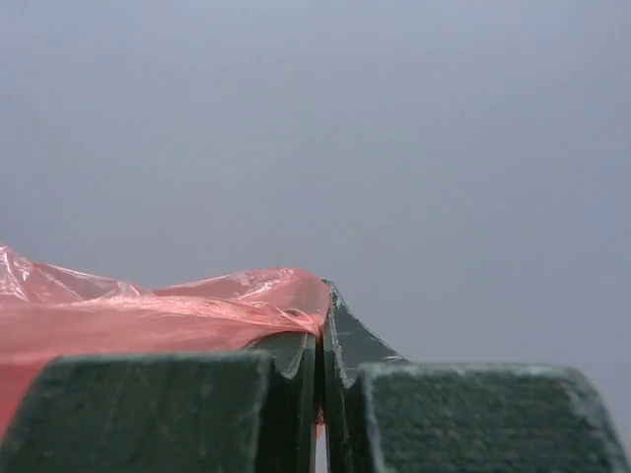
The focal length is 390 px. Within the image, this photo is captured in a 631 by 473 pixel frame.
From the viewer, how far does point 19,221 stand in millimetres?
495

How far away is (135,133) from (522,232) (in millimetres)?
498

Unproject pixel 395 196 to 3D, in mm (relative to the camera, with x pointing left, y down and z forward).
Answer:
(-89, -56, 476)

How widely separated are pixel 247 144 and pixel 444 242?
0.270m

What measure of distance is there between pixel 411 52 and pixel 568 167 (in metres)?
0.237

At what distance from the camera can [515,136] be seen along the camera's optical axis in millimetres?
472

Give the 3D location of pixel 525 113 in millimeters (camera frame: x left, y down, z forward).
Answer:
(-248, -158, 472)

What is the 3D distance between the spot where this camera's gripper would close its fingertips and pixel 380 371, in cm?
11.6

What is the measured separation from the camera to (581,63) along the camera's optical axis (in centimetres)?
47.0

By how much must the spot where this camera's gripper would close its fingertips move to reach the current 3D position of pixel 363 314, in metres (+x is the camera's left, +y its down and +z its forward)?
(-0.049, 0.069, 0.316)

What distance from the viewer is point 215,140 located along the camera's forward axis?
48.7 cm

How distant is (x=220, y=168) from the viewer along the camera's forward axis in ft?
1.596

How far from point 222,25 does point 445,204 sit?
35.9cm

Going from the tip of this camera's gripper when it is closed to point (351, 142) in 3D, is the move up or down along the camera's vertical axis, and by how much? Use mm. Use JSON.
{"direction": "up", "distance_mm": 142}

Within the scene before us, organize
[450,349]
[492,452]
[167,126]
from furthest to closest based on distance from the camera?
[167,126], [450,349], [492,452]

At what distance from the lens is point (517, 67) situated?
0.472m

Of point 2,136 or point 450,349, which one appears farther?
point 2,136

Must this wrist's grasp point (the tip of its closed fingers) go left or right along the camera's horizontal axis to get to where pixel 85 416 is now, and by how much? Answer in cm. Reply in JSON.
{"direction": "left", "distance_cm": 1.8}

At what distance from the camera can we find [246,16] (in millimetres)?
485

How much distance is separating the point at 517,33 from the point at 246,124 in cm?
35.1

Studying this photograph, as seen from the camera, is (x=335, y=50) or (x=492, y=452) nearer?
(x=492, y=452)

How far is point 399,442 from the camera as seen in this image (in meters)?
0.029

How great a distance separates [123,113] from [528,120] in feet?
1.676

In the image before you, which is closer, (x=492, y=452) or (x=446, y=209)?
(x=492, y=452)

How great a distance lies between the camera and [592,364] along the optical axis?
438mm

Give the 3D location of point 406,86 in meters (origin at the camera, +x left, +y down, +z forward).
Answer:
(-0.103, -0.193, 0.476)

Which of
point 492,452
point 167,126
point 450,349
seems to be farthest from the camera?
point 167,126
